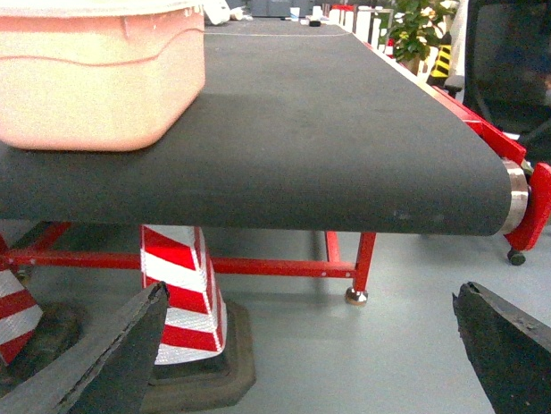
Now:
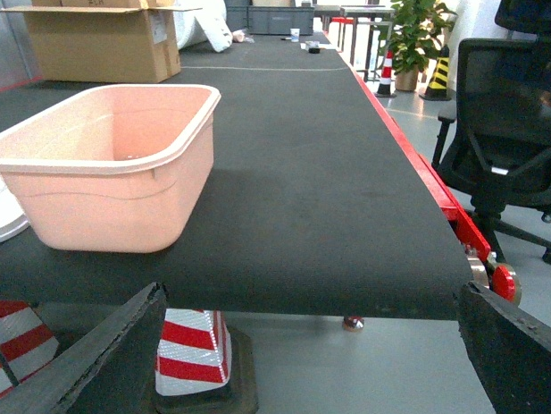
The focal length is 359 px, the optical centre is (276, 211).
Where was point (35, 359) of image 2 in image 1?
[15, 325]
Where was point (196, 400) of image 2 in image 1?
[189, 370]
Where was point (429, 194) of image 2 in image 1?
[448, 110]
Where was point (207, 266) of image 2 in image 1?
[193, 165]
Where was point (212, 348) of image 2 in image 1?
[205, 311]
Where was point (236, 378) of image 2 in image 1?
[232, 347]
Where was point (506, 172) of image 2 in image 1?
[518, 136]
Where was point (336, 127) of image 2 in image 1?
[340, 68]
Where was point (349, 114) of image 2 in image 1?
[353, 60]
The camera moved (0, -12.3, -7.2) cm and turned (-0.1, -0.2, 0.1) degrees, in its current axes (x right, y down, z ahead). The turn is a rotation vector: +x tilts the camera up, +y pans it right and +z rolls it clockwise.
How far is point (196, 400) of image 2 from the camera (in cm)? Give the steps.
Same point in image 1: (189, 370)
Lens distortion: small
With the camera's turn undone = (189, 370) rotated by (0.1, 0.2, -0.1) degrees = (191, 369)
Shift in y = 369 - 400 = -31 px
Pixels from centre = 369 - 211 = 158 px
Depth = (focal length * move down - pixels from centre * move ahead) / shift = (359 * (-12.3) - 158 * (-7.2)) / (-31) = (-4415.7 - (-1137.6)) / (-31) = -3278.1 / (-31) = 105.7 cm
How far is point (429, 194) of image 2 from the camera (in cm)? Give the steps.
Same point in image 1: (448, 110)
Lens distortion: small
With the camera's turn undone = (448, 110) rotated by (0.1, 0.2, -0.1) degrees = (449, 109)
Shift in y = 109 - 194 = -85 px
Pixels from centre = 109 - 211 = -102 px
Depth = (focal length * move down - pixels from centre * move ahead) / shift = (359 * (-12.3) - (-102) * (-7.2)) / (-85) = (-4415.7 - 734.4) / (-85) = -5150.1 / (-85) = 60.6 cm
